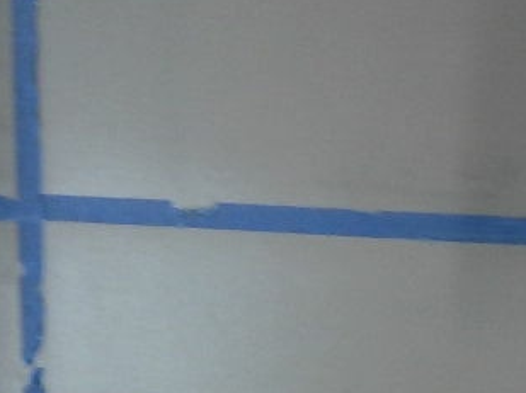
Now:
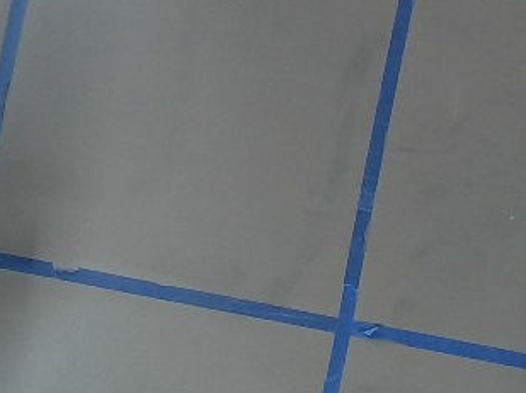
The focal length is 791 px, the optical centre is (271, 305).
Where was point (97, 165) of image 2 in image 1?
[217, 5]
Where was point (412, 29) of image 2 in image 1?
out of view
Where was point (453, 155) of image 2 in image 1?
out of view
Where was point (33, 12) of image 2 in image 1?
out of view
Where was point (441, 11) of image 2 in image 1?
out of view
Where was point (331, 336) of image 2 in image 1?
out of view
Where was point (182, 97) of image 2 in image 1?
out of view
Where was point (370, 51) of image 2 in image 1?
out of view
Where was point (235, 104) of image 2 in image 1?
out of view
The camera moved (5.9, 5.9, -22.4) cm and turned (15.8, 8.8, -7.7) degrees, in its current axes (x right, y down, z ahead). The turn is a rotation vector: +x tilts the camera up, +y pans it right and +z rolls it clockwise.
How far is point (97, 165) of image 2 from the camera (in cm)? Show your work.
In image 1: (217, 5)
Lens distortion: small
With the camera's turn undone = (217, 5) rotated by (-15.8, -8.8, 7.7) degrees = (125, 221)
Shift in y = 221 - 165 = 56 px
Pixels from centre = 221 - 305 = -84 px
Depth = (focal length × move down - pixels from centre × move ahead) / shift = (791 × 5.9 - (-84) × (-22.4)) / 56 = (4666.9 - 1881.6) / 56 = 2785.3 / 56 = 49.7 cm
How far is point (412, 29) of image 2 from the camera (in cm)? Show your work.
In image 1: out of view, so can't triangulate
Depth by eye ≈ 50.8 cm
